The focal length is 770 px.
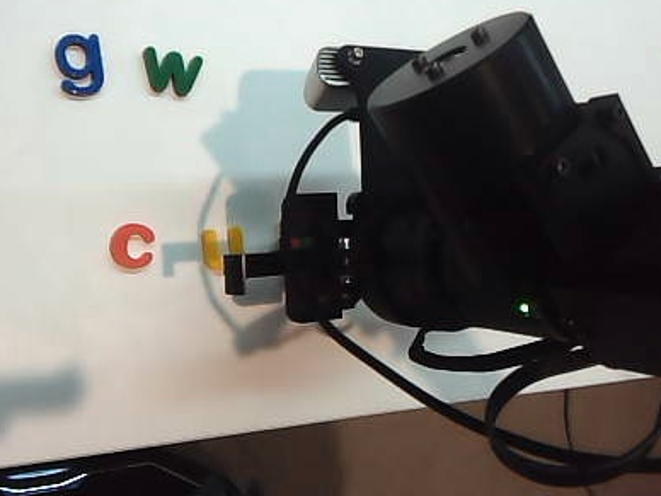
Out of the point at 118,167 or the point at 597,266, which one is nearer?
the point at 597,266

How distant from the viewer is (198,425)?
417 millimetres

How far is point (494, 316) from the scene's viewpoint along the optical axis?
0.282 meters

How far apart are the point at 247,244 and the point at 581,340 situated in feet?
0.757

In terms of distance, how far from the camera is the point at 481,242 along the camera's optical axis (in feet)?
0.838

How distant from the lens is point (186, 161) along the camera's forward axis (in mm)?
421

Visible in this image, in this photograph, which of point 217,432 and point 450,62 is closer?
point 450,62

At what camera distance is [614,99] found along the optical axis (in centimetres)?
24.3

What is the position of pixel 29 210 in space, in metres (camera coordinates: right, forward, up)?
(-0.151, 0.385, 0.019)

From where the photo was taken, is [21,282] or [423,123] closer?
[423,123]

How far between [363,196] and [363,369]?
149mm

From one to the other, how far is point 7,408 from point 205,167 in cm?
15.7

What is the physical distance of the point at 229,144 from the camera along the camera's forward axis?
43.3cm

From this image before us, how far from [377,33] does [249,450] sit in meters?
0.741

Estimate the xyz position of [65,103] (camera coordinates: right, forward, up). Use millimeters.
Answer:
(-138, 395, 75)

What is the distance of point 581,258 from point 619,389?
1246 mm

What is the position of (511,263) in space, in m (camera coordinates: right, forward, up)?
(0.059, 0.255, -0.005)

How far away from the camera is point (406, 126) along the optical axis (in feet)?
0.799

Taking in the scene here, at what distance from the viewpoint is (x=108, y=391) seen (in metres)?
0.397

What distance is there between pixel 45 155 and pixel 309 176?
0.484ft

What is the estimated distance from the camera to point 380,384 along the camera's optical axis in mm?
465

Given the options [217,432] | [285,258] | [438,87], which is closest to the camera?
[438,87]

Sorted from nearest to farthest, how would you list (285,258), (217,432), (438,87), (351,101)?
(438,87)
(285,258)
(351,101)
(217,432)
